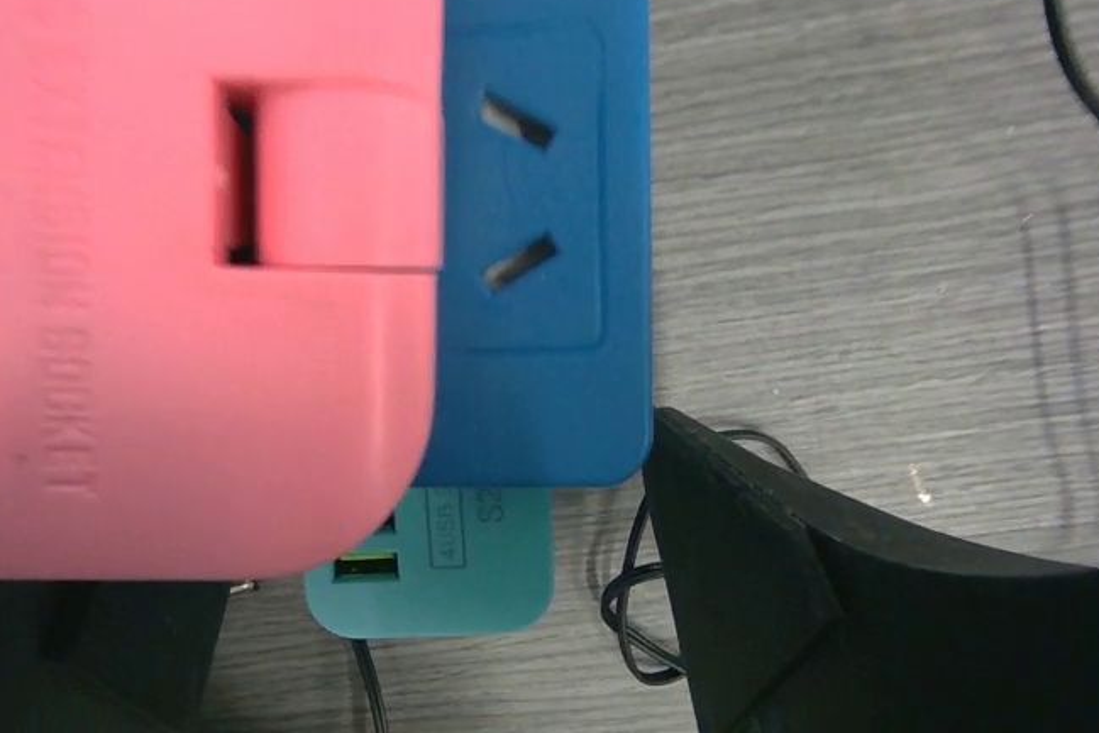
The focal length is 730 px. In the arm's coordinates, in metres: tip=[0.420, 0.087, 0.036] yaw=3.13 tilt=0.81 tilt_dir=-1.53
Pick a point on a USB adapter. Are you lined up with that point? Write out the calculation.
USB adapter: at (437, 573)
Going straight down, the gripper lands at: (453, 404)
Gap right in the image ~ -0.001 m
Gap up in the image ~ -0.026 m
Image right, in the arm's axes = (cos(yaw), sin(yaw)) = (cos(3.13), sin(3.13)) = (-1.000, 0.012)
Image up, in the arm's axes = (-sin(yaw), cos(yaw)) = (-0.012, -1.000)
Move = gap right * image right + gap up * image up = -0.001 * (-1.000, 0.012) + (-0.026) * (-0.012, -1.000) = (0.001, 0.026) m
Goal = tip + move = (0.420, 0.087) + (0.001, 0.026) = (0.421, 0.113) m
Distance to move = sqrt(0.001**2 + 0.026**2) = 0.026 m
Lined up (within 0.02 m)? 0.026 >= 0.02, so no
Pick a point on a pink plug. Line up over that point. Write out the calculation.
Pink plug: at (82, 242)
Going straight down, the gripper lands at: (453, 404)
Gap right in the image ~ -0.022 m
Gap up in the image ~ 0.031 m
Image right, in the arm's axes = (cos(yaw), sin(yaw)) = (cos(3.13), sin(3.13)) = (-1.000, 0.012)
Image up, in the arm's axes = (-sin(yaw), cos(yaw)) = (-0.012, -1.000)
Move = gap right * image right + gap up * image up = -0.022 * (-1.000, 0.012) + 0.031 * (-0.012, -1.000) = (0.022, -0.031) m
Goal = tip + move = (0.420, 0.087) + (0.022, -0.031) = (0.442, 0.056) m
Distance to move = sqrt(0.022**2 + (-0.031)**2) = 0.038 m
Already lined up (within 0.02 m)? 0.038 >= 0.02, so no
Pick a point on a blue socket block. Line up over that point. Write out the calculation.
Blue socket block: at (539, 225)
Going straight down, the gripper lands at: (453, 404)
Gap right in the image ~ 0.015 m
Gap up in the image ~ 0.034 m
Image right, in the arm's axes = (cos(yaw), sin(yaw)) = (cos(3.13), sin(3.13)) = (-1.000, 0.012)
Image up, in the arm's axes = (-sin(yaw), cos(yaw)) = (-0.012, -1.000)
Move = gap right * image right + gap up * image up = 0.015 * (-1.000, 0.012) + 0.034 * (-0.012, -1.000) = (-0.015, -0.034) m
Goal = tip + move = (0.420, 0.087) + (-0.015, -0.034) = (0.405, 0.053) m
Distance to move = sqrt((-0.015)**2 + (-0.034)**2) = 0.037 m
Already lined up (within 0.02 m)? 0.037 >= 0.02, so no
